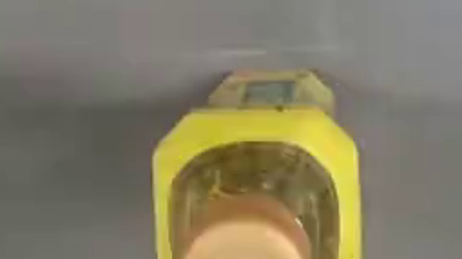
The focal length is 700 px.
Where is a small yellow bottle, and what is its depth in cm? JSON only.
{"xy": [256, 174], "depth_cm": 17.2}
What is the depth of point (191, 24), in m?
0.361
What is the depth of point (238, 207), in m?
0.154
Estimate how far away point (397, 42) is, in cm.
35.9
